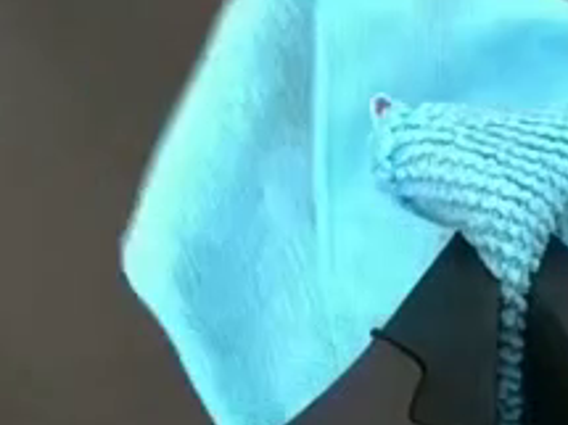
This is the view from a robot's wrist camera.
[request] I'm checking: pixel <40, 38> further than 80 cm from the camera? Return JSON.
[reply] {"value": false}
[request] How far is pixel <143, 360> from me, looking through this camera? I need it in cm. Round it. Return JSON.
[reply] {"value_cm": 30}
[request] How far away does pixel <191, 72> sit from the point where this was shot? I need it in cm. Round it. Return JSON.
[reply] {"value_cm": 30}
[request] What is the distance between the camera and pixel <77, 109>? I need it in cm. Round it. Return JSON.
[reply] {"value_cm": 32}
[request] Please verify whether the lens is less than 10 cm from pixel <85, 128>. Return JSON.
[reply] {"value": false}
